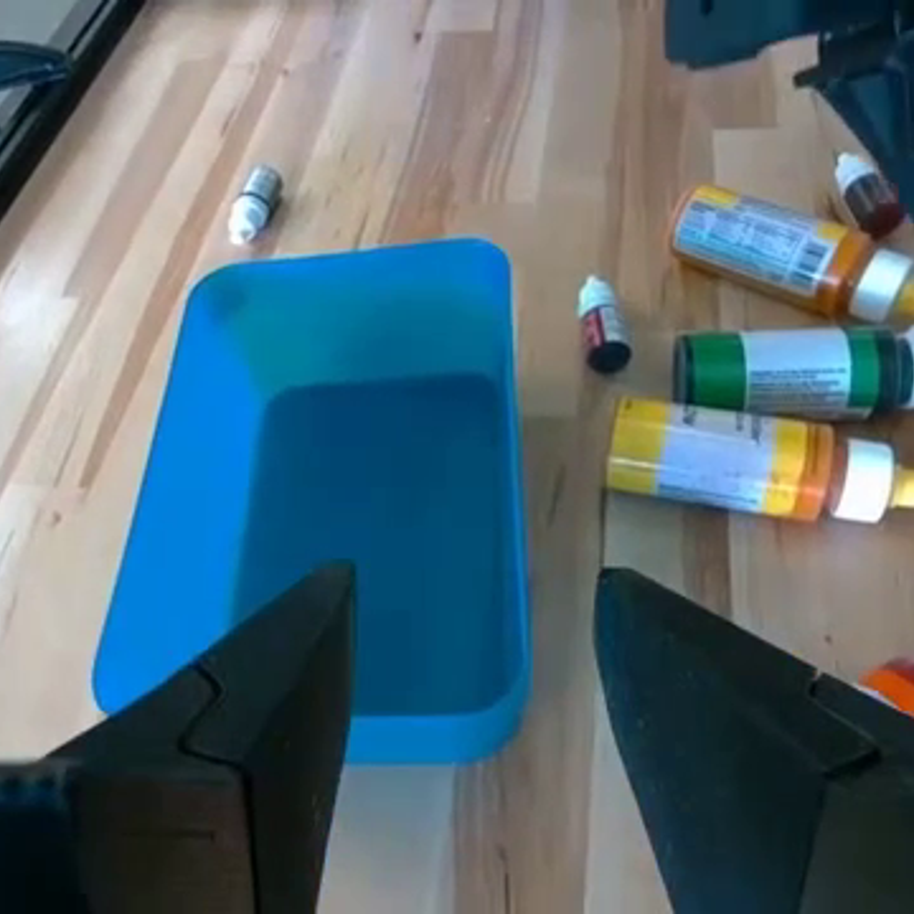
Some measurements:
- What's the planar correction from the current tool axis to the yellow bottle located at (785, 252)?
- Right: 5.6 inches, up: 0.9 inches
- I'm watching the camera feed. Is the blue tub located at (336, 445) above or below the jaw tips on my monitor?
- Above
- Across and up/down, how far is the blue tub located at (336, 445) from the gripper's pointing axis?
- Left: 1.8 inches, down: 2.2 inches
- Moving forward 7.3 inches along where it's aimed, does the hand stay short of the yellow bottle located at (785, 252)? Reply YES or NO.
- YES
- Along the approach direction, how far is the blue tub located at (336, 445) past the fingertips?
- Roughly 9.3 inches
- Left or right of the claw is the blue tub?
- Left
